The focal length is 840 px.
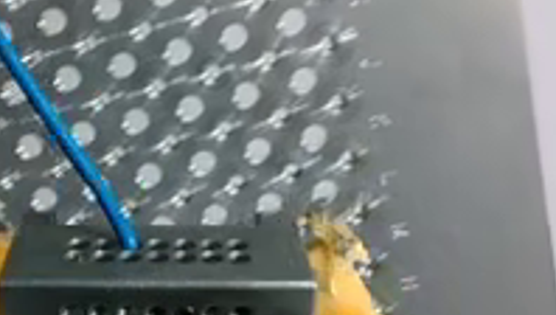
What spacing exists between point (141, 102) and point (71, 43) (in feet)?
0.115

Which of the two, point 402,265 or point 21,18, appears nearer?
point 21,18

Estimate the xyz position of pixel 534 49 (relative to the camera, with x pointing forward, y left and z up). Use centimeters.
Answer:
(35.4, -9.9, 4.1)

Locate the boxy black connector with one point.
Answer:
[150,293]

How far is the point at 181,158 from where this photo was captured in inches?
13.11

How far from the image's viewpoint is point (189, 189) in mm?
335

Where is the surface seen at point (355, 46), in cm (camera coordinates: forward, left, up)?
(32.9, -2.8, 4.1)

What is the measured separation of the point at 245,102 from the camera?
13.01 inches

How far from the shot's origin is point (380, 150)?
0.337m

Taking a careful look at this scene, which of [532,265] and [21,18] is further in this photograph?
[532,265]

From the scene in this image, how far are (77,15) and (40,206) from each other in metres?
0.077

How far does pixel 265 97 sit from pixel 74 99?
0.075 m

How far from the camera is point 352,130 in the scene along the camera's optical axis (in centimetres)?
33.5

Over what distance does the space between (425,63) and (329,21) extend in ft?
0.129

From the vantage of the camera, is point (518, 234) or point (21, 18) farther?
point (518, 234)

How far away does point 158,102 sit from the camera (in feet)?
1.079

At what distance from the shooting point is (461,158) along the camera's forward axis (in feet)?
1.113

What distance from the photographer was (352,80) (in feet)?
1.088
